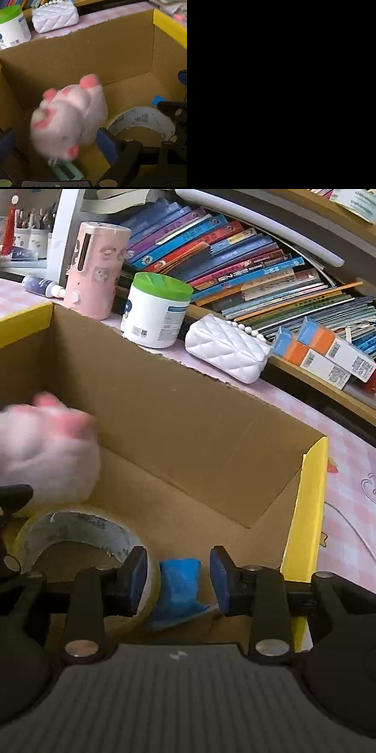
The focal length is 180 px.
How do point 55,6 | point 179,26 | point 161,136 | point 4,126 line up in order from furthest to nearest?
point 55,6 → point 161,136 → point 179,26 → point 4,126

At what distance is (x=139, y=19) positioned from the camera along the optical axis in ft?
0.789

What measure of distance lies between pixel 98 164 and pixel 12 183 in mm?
170

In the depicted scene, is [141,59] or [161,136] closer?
[161,136]

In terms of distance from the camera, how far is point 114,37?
0.246 m

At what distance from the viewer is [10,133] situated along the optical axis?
0.116 meters

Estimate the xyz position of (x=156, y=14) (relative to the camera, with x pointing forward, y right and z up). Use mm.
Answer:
(236, 97, 112)

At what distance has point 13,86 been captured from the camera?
9.37 inches

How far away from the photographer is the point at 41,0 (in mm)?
527

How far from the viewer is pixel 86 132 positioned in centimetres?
19.2

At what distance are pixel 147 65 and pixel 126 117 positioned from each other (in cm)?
11.9

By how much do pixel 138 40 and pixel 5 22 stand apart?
31.6cm

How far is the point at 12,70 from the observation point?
224 millimetres

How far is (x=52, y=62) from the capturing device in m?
0.236

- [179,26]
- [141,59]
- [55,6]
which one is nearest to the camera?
[179,26]

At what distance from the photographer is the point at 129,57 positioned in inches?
10.97

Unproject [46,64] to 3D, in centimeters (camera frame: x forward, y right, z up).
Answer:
(23.5, -6.3, 3.9)

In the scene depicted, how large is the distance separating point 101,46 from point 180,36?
4.37 inches

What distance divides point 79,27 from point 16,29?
0.171 m

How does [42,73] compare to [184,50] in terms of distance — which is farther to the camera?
[42,73]

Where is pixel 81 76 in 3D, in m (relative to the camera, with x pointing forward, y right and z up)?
(0.266, -0.017, 0.025)

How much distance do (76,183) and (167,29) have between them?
23.0 cm

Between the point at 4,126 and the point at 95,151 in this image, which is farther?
the point at 95,151
